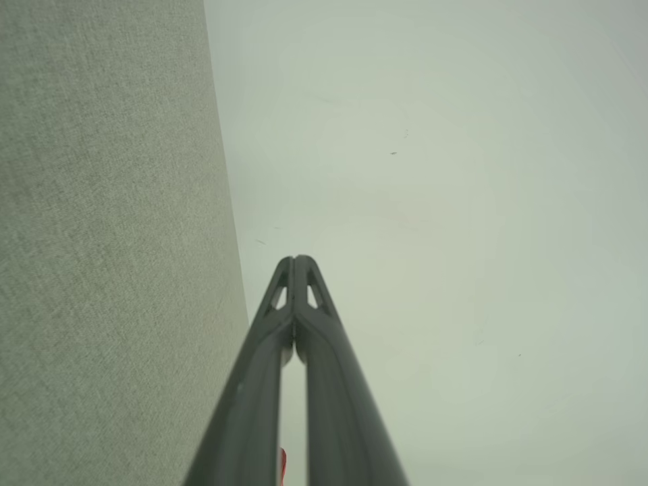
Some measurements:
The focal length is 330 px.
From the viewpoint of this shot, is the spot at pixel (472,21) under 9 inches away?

Nope.

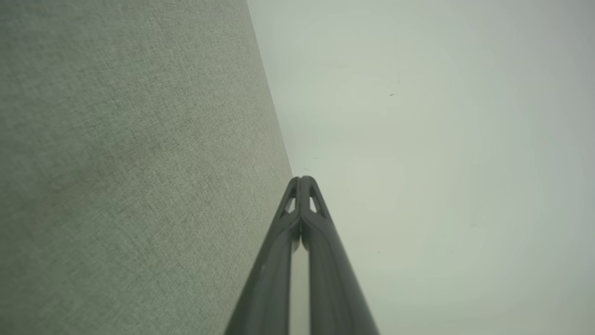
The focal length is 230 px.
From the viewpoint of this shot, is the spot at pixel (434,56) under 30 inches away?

Yep.

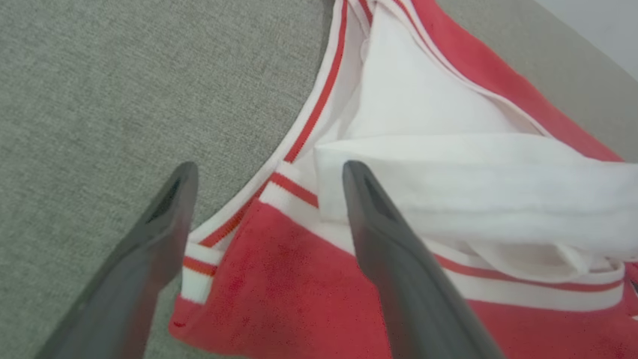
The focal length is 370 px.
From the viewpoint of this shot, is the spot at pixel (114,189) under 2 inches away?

Nope.

